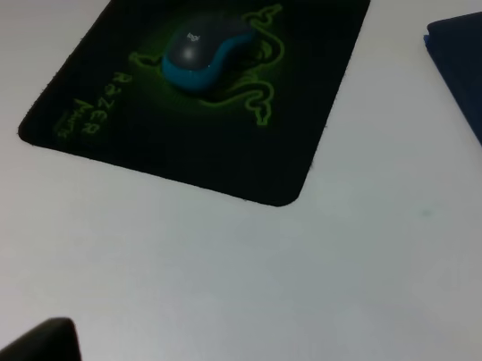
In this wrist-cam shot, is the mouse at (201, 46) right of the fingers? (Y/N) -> N
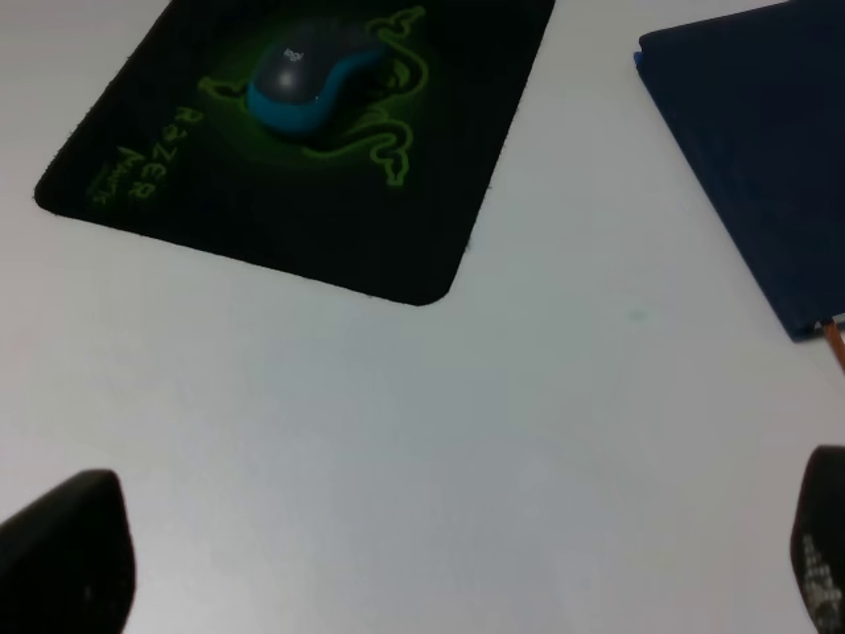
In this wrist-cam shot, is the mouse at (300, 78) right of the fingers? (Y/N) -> N
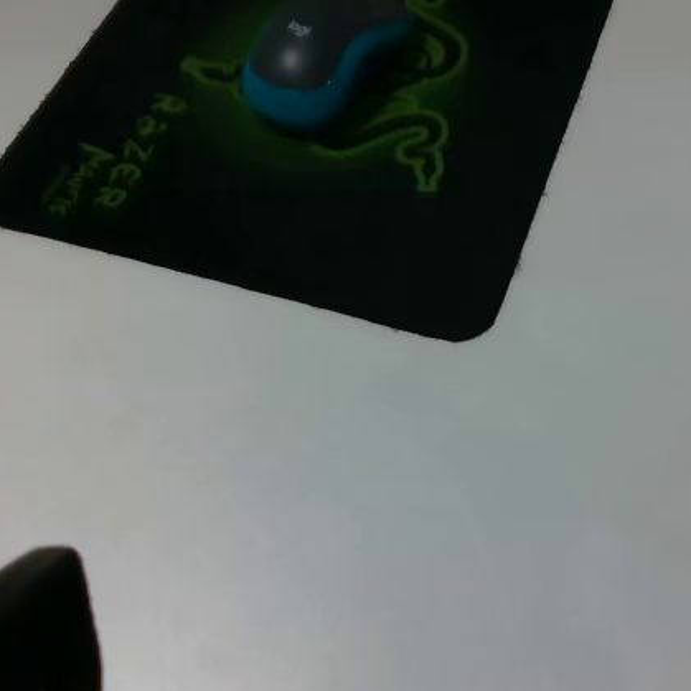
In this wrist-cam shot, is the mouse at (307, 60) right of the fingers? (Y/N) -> N
